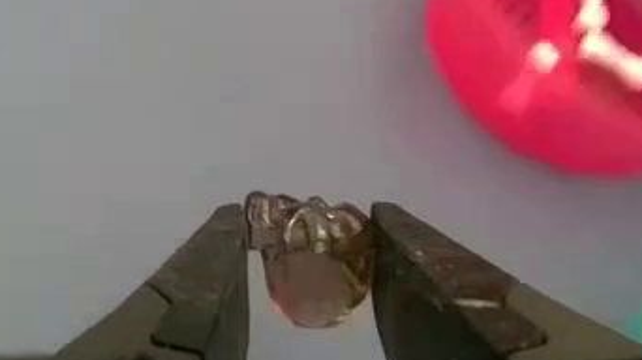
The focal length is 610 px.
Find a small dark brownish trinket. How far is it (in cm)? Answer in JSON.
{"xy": [305, 269], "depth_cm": 9.5}
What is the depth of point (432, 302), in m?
0.074
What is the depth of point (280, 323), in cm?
15.5
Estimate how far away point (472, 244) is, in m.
0.171
